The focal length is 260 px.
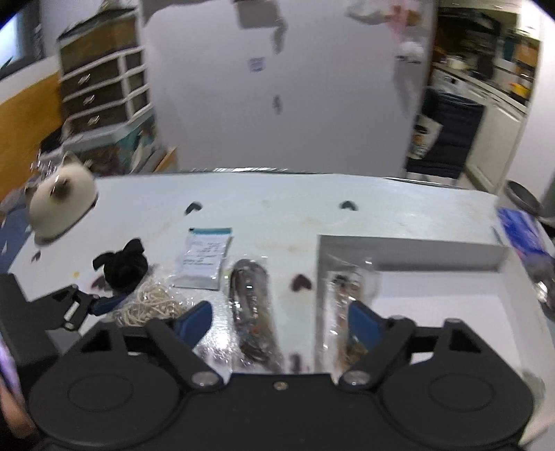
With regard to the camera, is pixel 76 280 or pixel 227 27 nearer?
pixel 76 280

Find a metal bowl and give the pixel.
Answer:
[524, 197]

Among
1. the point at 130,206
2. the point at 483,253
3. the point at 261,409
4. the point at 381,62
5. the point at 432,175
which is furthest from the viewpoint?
the point at 432,175

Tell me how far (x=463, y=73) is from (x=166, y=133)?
2.591 metres

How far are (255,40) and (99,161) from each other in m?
0.746

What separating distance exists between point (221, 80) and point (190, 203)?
0.733m

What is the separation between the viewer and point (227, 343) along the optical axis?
258 mm

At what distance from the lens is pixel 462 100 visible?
2.814 ft

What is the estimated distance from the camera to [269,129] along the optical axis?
1.016 metres

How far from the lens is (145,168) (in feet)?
3.053

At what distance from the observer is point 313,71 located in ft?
2.697

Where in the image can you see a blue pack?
(521, 228)

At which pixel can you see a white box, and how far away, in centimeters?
(409, 249), 30.1 centimeters

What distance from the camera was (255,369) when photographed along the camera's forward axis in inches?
9.37

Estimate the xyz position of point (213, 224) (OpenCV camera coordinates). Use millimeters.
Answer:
(-106, -24, 382)

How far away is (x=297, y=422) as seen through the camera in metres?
0.042

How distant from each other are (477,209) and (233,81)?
3.080 feet

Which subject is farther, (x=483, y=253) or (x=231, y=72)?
(x=231, y=72)

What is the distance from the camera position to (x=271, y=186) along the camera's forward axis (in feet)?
1.474

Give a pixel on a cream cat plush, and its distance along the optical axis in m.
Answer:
(63, 201), 0.348 m

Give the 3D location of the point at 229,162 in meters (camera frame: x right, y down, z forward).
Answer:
(-0.248, -0.363, 1.140)
